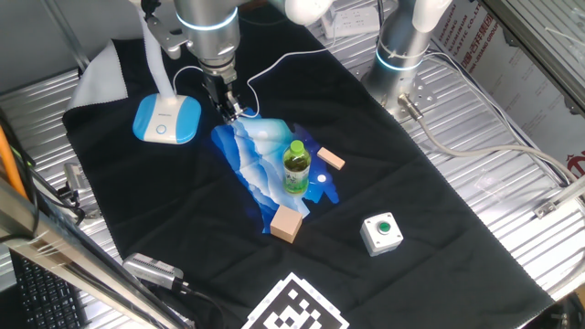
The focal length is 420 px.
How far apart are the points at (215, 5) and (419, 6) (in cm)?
47.0
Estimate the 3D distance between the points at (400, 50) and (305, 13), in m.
0.469
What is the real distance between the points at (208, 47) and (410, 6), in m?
0.468
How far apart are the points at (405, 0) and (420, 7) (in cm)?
4.2
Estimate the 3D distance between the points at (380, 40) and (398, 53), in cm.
6.1
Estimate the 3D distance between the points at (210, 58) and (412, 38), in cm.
51.0
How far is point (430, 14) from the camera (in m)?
0.925
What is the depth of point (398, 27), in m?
0.991
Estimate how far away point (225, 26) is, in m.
0.700
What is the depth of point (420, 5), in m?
0.894
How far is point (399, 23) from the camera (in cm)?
98.0
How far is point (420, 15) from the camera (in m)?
0.922
